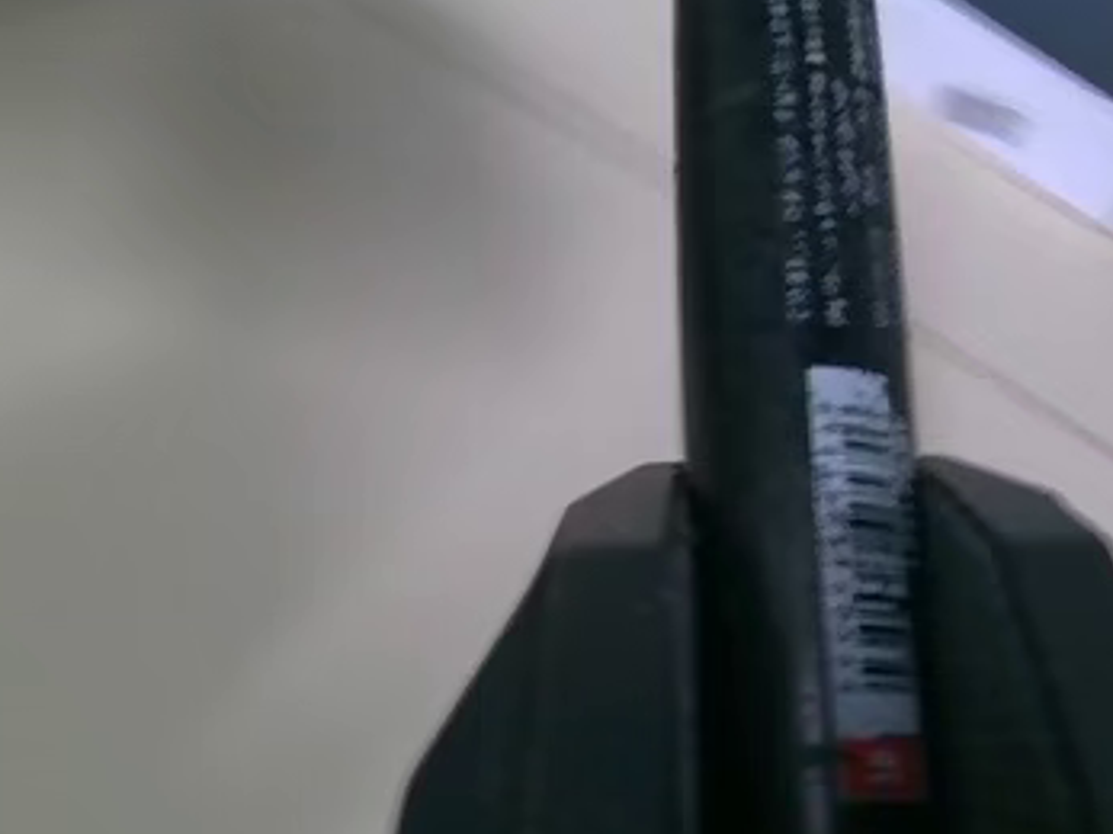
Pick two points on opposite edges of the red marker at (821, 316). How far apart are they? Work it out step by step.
Physical size: about 1.6 cm
Edges: (681, 323), (902, 313)
Size in the image = sqrt((902 - 681)^2 + (323 - 313)^2) = 221 px
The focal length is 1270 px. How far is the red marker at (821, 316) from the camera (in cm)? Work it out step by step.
Depth = focal length * physical size / size in the image = 1270 * 1.6 / 221 = 9.2 cm
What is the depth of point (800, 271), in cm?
9.2
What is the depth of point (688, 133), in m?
0.100
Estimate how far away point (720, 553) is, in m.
0.085
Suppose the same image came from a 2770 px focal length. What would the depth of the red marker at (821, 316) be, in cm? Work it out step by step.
Depth = focal length * physical size / size in the image = 2770 * 1.6 / 221 = 20.1 cm
